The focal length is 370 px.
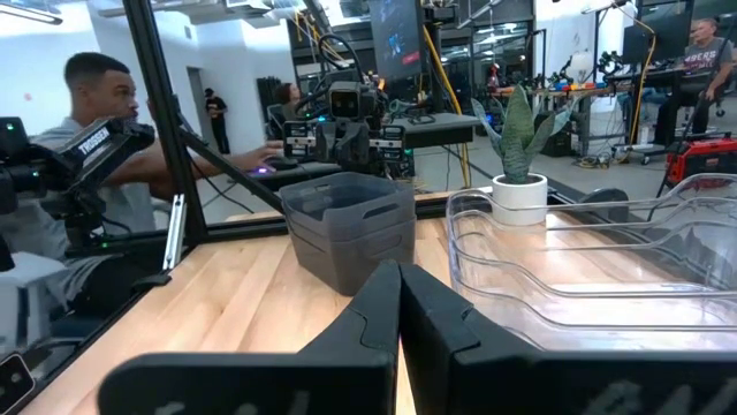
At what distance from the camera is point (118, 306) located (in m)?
0.61

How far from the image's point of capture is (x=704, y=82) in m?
3.32

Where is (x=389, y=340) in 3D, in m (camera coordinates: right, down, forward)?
(0.004, 0.022, 0.062)

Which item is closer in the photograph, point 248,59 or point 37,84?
point 37,84

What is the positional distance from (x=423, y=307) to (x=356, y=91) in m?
0.52

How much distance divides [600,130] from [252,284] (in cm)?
407.9

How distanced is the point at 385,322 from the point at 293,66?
5.35 meters

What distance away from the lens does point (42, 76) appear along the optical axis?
3.91 metres

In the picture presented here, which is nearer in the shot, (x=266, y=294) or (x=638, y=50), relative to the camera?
(x=266, y=294)

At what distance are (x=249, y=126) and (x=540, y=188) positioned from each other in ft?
16.64

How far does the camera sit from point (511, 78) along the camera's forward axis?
15.071 ft

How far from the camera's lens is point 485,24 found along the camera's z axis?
4464mm

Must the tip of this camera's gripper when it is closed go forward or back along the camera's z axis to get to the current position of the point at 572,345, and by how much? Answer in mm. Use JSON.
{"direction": "forward", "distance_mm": 252}

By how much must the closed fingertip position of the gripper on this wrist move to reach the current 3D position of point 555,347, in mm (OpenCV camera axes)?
(173, 117, 253)

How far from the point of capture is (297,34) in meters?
4.85

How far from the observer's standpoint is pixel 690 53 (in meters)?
3.36

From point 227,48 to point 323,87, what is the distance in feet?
16.62

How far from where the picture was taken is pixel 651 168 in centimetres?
337.7

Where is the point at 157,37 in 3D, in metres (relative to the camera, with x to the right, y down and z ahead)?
(-0.384, -0.312, 0.671)

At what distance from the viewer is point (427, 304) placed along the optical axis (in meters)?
0.08

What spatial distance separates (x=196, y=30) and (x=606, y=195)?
5.56 meters

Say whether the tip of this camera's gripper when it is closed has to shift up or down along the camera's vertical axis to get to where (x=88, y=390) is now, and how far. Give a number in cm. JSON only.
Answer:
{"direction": "down", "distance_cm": 16.7}

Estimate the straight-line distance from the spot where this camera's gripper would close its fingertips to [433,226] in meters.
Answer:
0.61

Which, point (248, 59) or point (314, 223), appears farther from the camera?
point (248, 59)

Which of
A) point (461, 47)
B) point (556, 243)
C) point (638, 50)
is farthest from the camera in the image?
point (461, 47)

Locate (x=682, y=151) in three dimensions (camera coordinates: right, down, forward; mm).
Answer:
(2427, -447, 2846)

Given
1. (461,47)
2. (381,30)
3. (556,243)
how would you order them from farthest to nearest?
1. (461,47)
2. (381,30)
3. (556,243)
